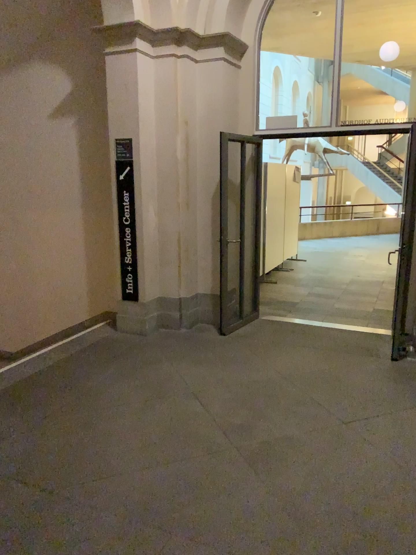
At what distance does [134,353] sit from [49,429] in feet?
4.75

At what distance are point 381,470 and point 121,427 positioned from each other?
1676mm

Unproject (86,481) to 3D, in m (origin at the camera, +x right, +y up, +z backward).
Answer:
(-0.69, -1.15, -2.60)

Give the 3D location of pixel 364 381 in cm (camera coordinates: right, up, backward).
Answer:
(129, -88, -385)

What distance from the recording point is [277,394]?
3643mm

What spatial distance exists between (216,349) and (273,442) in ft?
5.56

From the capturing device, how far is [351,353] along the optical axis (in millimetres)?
4445

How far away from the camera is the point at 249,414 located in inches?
132

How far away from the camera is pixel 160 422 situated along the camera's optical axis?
3229 millimetres

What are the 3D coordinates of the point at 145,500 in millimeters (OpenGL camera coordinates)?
(-336, -1187, -2438)

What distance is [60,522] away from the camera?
7.54 feet

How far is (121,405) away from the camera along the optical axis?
3471 millimetres

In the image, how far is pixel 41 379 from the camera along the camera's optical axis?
3924 mm

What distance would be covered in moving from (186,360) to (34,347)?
1.59 meters

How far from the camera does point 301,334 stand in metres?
4.98

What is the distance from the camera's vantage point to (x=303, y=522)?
2.29 m

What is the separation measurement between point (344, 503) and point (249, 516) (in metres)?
0.52
